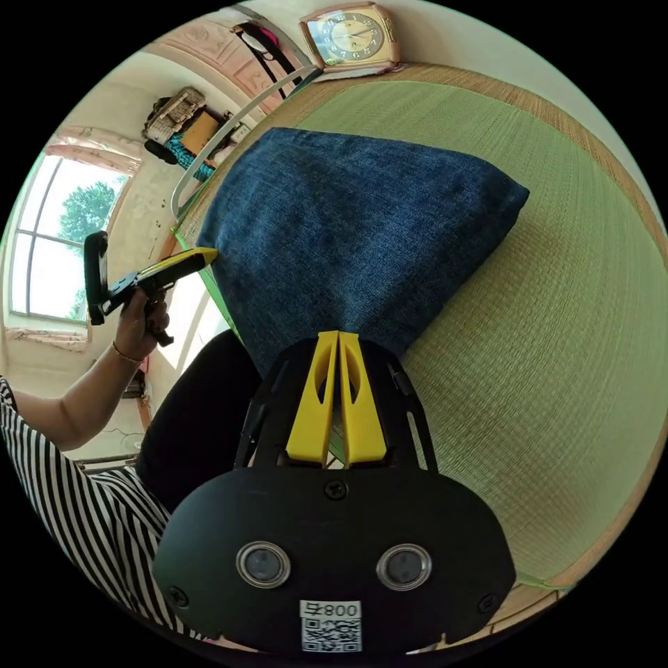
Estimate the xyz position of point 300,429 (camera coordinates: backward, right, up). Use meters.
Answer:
(-0.067, -0.013, -0.033)

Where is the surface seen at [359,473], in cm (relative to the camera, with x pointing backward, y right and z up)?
(-4.8, 0.7, -3.8)

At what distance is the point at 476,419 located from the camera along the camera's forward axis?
0.121 m

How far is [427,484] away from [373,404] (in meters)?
0.038

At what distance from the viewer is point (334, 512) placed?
3.9cm

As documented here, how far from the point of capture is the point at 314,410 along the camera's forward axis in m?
0.074

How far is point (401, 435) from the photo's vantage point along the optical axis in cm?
6.5

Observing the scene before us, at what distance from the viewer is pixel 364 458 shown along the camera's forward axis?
0.059m

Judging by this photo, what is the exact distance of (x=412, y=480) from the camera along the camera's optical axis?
0.149ft

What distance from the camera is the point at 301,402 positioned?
0.076 metres

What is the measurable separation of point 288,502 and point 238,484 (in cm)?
1.6

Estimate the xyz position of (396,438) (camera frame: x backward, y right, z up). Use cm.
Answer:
(-6.4, 2.2, -3.6)

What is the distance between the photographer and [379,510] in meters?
0.039

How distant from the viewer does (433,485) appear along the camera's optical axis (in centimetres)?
4.4
